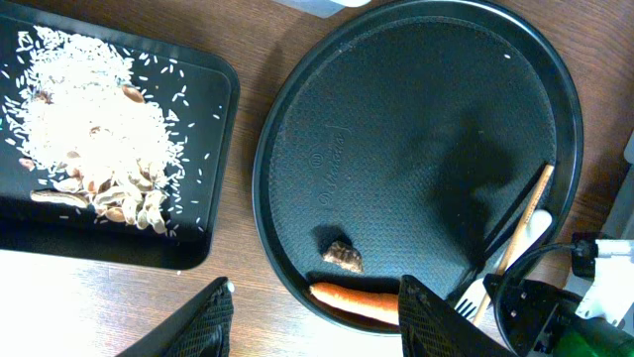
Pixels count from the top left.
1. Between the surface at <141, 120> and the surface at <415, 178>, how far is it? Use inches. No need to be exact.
Taking depth into account, the surface at <415, 178> and the surface at <141, 120> are 11in apart.
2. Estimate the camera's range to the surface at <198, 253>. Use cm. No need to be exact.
The surface at <198, 253> lies at roughly 30cm from the camera.
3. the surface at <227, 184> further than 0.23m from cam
Yes.
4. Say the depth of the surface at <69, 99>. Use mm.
The depth of the surface at <69, 99> is 263mm.
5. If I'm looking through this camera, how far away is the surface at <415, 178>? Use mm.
The surface at <415, 178> sits 345mm from the camera.
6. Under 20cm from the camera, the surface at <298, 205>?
No.
